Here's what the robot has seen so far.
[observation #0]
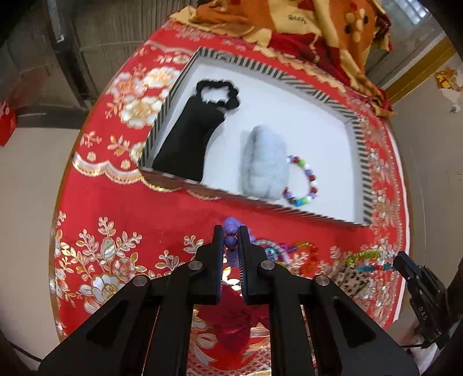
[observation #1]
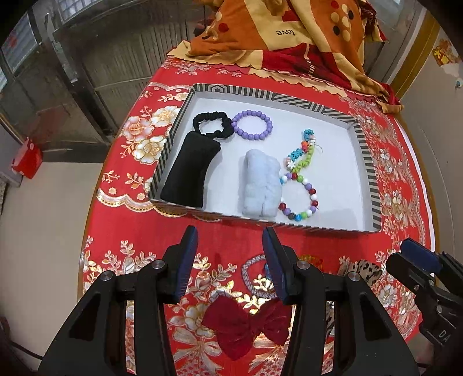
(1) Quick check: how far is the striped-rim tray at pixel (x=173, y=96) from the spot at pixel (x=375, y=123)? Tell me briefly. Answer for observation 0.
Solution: Close to 548 millimetres.
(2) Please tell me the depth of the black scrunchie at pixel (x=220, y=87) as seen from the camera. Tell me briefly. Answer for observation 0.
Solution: Around 242 millimetres.
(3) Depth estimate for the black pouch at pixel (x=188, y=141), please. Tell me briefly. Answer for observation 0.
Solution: Its depth is about 177 millimetres.
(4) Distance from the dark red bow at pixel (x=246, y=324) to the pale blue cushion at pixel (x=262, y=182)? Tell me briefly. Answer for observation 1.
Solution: roughly 170 millimetres
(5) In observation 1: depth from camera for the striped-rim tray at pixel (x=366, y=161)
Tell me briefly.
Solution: The camera is 247 millimetres from the striped-rim tray at pixel (x=366, y=161).
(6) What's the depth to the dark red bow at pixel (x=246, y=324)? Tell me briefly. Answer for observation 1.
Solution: It's 161 millimetres away.
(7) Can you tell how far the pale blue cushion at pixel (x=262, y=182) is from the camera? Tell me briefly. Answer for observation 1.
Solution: About 208 millimetres.
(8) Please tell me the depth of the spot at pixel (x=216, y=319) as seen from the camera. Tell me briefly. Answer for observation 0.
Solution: 147 millimetres.
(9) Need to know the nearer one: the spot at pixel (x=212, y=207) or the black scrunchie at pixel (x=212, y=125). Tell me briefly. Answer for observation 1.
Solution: Pretty sure it's the spot at pixel (x=212, y=207).
